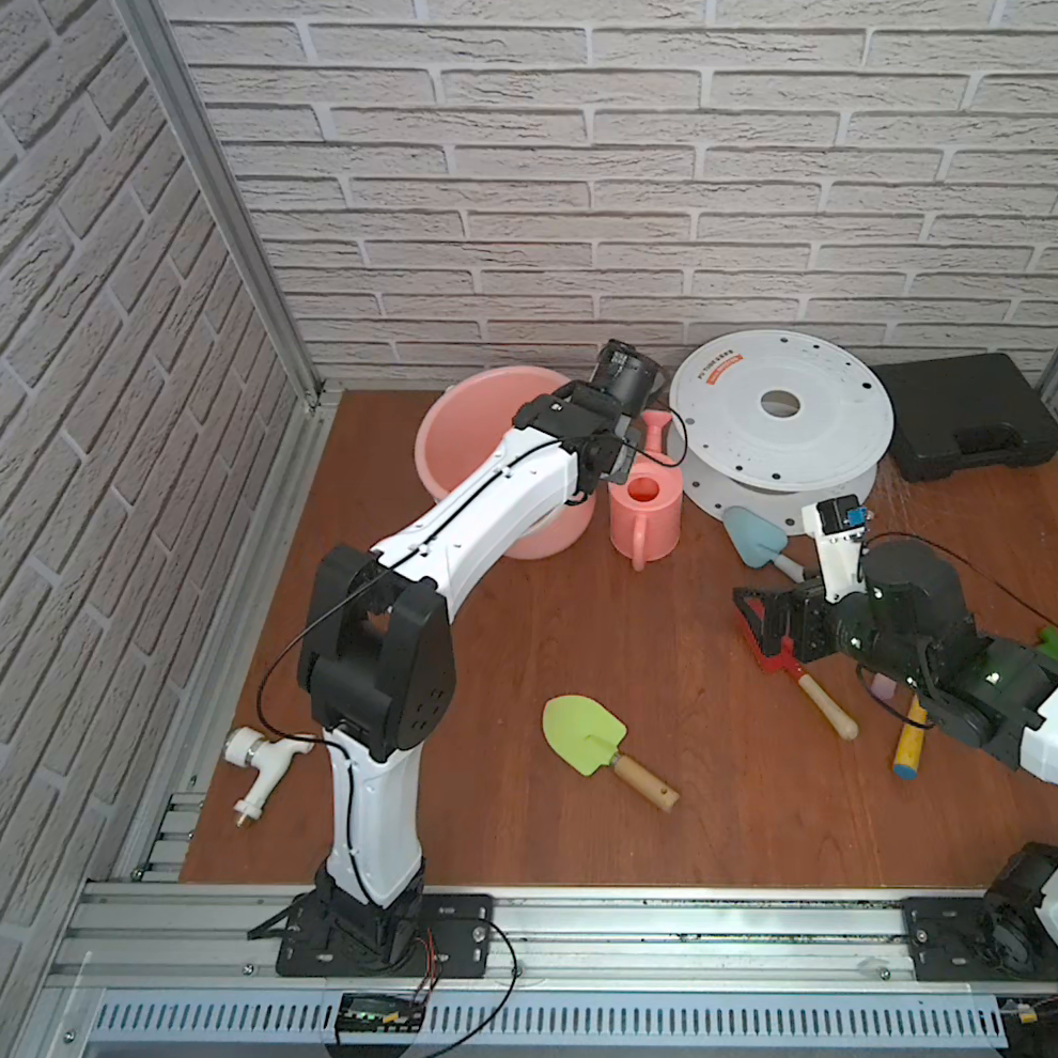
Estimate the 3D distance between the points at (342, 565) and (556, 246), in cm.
67.3
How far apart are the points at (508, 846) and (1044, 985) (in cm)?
54.2
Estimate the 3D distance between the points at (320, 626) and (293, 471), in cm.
72.2
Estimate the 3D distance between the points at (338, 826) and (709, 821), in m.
0.397
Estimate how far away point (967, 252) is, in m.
1.073
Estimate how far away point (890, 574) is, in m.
0.596
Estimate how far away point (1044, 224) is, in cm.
104.1
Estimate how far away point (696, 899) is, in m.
0.787
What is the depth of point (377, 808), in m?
0.574
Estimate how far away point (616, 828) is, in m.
0.823
